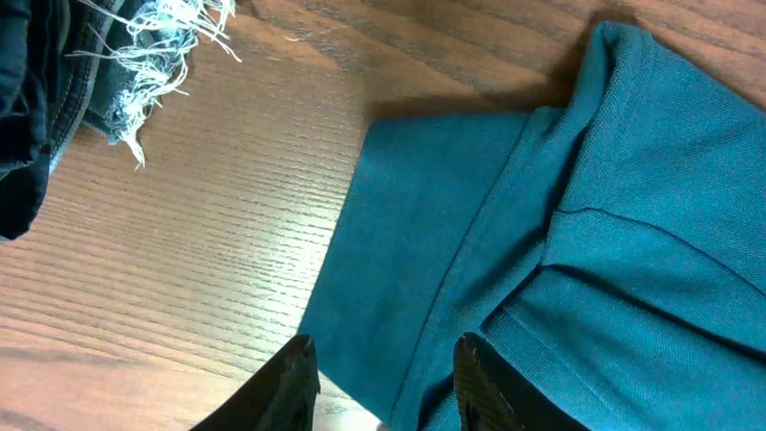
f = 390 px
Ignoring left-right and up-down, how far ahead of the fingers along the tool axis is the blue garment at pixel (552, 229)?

102 mm.

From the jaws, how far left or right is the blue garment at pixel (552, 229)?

84 mm right.

